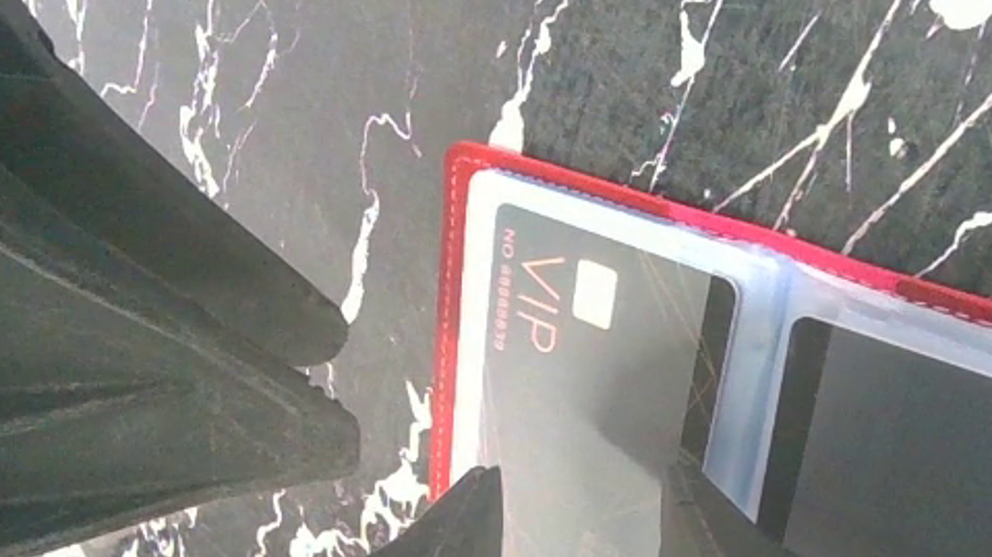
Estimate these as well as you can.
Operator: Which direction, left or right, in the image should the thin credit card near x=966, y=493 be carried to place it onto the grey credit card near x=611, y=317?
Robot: Left.
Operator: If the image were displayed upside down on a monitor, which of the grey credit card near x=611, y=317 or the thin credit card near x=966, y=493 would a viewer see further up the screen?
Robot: The thin credit card.
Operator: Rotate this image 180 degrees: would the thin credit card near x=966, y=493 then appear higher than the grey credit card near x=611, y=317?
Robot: Yes.
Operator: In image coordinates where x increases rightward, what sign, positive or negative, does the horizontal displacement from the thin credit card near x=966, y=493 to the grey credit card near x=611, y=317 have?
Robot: Negative.
